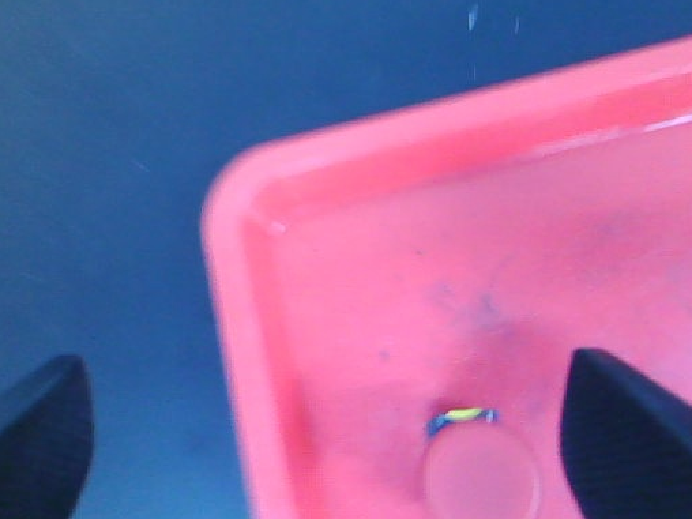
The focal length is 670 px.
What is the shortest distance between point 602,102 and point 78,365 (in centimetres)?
24.4

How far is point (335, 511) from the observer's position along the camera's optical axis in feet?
0.976

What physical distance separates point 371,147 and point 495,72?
0.278ft

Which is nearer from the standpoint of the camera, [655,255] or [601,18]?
[655,255]

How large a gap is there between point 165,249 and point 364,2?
169 mm

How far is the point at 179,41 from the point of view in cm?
36.5

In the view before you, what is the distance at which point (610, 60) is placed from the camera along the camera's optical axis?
30.2 centimetres

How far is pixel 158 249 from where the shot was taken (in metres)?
0.337

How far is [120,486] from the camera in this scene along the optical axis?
305 mm

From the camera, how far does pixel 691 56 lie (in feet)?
0.975

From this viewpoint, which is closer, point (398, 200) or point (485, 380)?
point (485, 380)

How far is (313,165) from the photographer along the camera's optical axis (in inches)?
12.09

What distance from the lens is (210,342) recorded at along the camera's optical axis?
0.323m

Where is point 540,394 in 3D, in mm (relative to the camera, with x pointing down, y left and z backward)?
(58, -84, -298)

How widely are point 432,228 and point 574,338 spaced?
3.16 inches

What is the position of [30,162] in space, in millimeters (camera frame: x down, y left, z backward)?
(-52, 169, -357)

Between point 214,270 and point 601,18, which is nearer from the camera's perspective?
point 214,270

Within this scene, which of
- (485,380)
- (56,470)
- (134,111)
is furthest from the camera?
(134,111)

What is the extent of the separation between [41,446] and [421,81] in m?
0.295

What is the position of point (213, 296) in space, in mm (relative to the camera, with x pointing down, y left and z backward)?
(18, 65, -328)

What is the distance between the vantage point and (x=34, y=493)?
7.3cm

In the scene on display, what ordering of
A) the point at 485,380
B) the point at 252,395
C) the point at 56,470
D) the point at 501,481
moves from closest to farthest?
the point at 56,470, the point at 501,481, the point at 252,395, the point at 485,380

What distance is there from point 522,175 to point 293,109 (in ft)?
0.396
